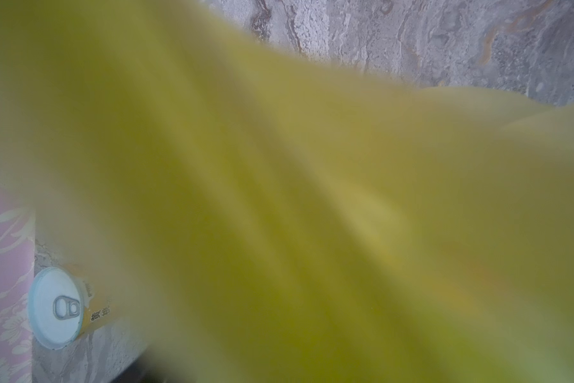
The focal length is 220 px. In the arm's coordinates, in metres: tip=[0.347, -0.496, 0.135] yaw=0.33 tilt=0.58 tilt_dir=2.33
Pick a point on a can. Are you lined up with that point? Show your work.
Can: pixel (70, 308)
Where the gripper would land: (328, 250)
Offset right in the picture ≈ -0.246 m
Offset up in the picture ≈ -0.051 m
Picture right, in the arm's axes = (cos(yaw), sin(yaw)) = (cos(0.33), sin(0.33)) = (0.946, 0.324)
Picture up, in the arm's axes = (-sin(yaw), cos(yaw)) = (-0.324, 0.946)
Move = offset right × picture right + offset up × picture up = -0.246 × (0.946, 0.324) + (-0.051) × (-0.324, 0.946) = (-0.216, -0.128) m
Goal = tip + move = (0.347, -0.496) + (-0.216, -0.128) = (0.131, -0.624) m
Length of the move = √((-0.216)² + (-0.128)²) = 0.251 m
Lined up (within 0.02 m)? 0.251 ≥ 0.02, so no
